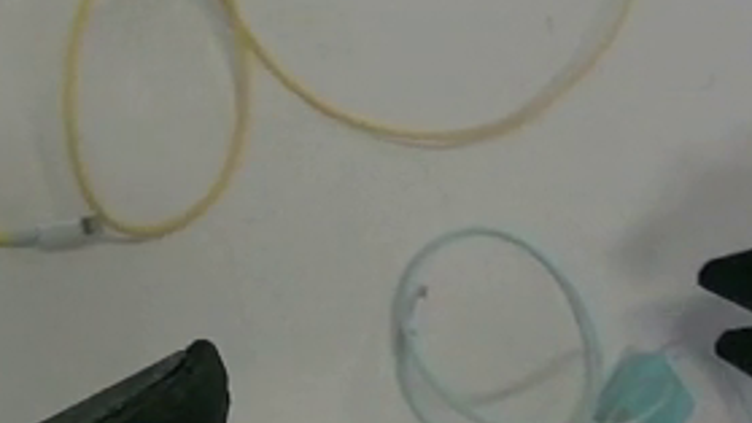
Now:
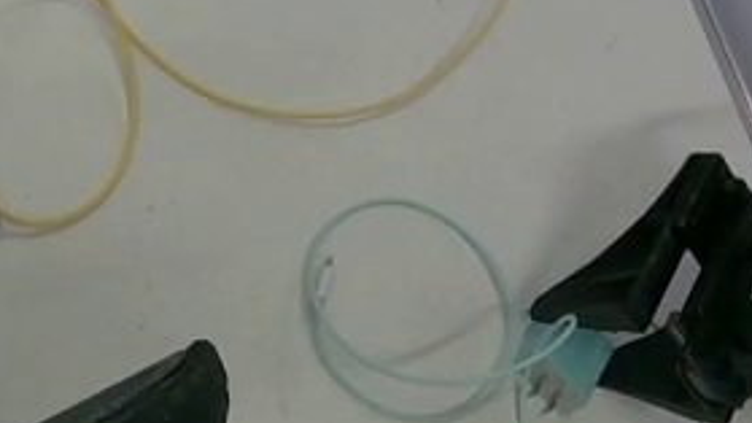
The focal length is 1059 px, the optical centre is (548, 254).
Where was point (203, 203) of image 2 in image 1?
[303, 220]
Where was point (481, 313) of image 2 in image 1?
[564, 358]
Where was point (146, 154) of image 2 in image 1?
[252, 164]
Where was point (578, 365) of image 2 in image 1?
[660, 419]
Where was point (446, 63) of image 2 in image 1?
[551, 90]
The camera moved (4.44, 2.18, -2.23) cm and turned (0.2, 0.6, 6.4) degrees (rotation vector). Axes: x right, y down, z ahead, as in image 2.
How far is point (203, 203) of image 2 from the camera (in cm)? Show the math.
Same point in image 1: (303, 220)
Lens distortion: small
Corrected for the turn = (303, 220) rotated by (-0.2, -0.6, -6.4) degrees = (289, 252)
Parallax in x = 289 - 203 = 86 px
Pixels from centre = 289 - 548 = -259 px
Depth = (focal length · move right - pixels from centre · move ahead) / parallax = (1059 · 4.44 - (-259) · (-2.23)) / 86 = (4701.96 - 577.57) / 86 = 4124.39 / 86 = 48.0 cm
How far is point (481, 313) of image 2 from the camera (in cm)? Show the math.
Same point in image 1: (564, 358)
Lens distortion: small
Corrected for the turn = (564, 358) rotated by (-0.2, -0.6, -6.4) degrees = (565, 360)
Parallax in x = 565 - 481 = 84 px
Pixels from centre = 565 - 548 = 17 px
Depth = (focal length · move right - pixels from centre · move ahead) / parallax = (1059 · 4.44 - 17 · (-2.23)) / 84 = (4701.96 - (-37.91)) / 84 = 4739.87 / 84 = 56.4 cm
